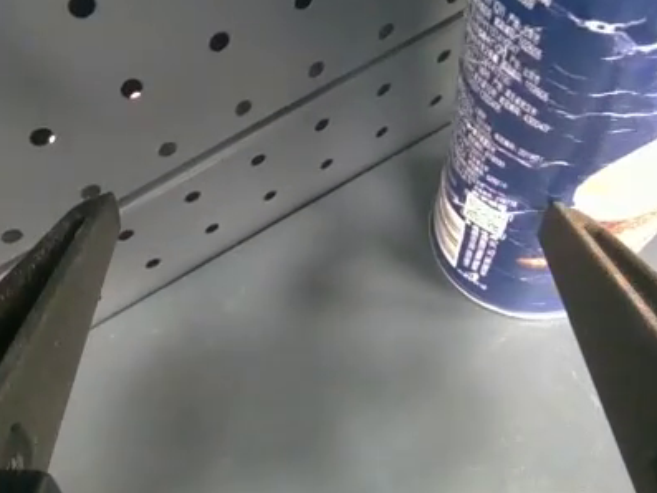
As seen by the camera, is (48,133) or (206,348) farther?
(206,348)

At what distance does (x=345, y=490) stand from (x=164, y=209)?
0.105 meters

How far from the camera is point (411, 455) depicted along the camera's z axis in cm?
17.7

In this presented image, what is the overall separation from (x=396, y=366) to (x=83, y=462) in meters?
0.110

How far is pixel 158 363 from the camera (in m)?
0.190

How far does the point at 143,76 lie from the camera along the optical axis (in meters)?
0.130

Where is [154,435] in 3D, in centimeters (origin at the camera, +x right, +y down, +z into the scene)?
(-5.8, 6.3, 17.8)

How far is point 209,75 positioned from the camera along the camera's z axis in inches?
5.56

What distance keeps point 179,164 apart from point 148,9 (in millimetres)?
51

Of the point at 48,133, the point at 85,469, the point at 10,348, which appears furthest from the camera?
the point at 85,469

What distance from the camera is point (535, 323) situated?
197mm

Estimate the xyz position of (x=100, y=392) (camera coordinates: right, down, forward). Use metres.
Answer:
(-0.080, 0.051, 0.186)

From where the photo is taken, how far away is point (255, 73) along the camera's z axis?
150 millimetres

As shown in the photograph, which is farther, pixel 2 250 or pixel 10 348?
pixel 2 250

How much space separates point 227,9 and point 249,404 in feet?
0.403

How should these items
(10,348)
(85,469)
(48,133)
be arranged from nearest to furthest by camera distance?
(10,348) < (48,133) < (85,469)

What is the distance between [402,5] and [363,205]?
0.251 ft

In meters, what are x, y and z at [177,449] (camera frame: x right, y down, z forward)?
(-0.050, 0.067, 0.176)

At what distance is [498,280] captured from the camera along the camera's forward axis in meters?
0.169

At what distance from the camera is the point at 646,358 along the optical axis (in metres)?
0.093

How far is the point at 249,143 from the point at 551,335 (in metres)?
0.123

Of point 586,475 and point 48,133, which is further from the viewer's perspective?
point 586,475

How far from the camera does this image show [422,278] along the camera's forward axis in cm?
20.4
